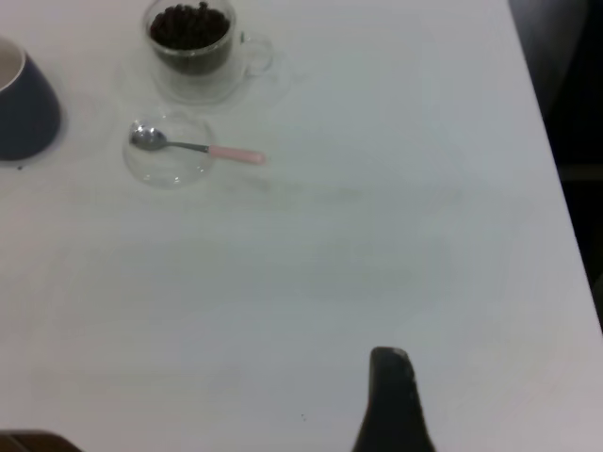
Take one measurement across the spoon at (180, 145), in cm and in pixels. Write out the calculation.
Actual size ≈ 13.0 cm
Endpoints: (130, 133), (258, 164)
Size in the image = sqrt((258 - 130)^2 + (164 - 133)^2) = 132 px
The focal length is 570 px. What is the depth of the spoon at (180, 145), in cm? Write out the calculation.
Distance from the camera = focal length * actual size / size in the image = 570 * 13.0 / 132 = 56.1 cm
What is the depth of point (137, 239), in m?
0.511
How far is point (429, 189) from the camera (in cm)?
54.0
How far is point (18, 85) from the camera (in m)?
0.484
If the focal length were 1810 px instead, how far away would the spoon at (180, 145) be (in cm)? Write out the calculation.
Distance from the camera = focal length * actual size / size in the image = 1810 * 13.0 / 132 = 178.3 cm
